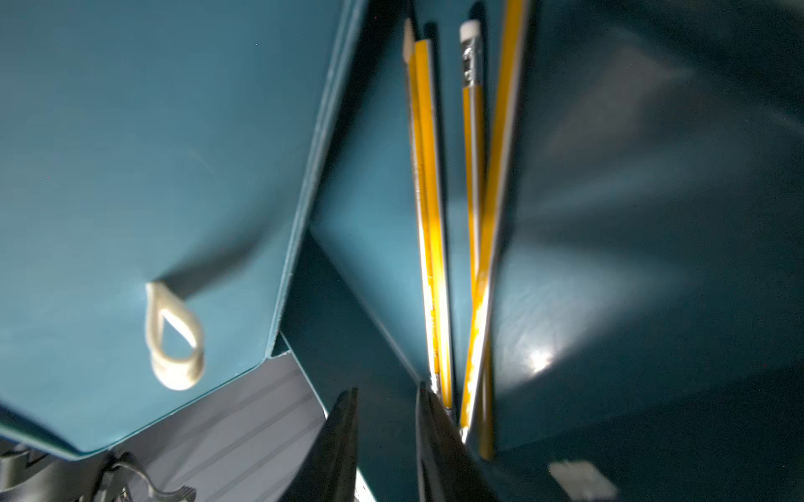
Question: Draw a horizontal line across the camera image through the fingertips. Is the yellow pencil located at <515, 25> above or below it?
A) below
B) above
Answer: B

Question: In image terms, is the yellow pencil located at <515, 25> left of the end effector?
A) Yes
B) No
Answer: B

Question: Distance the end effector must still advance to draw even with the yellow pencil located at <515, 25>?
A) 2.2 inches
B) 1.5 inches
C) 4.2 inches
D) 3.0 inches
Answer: B

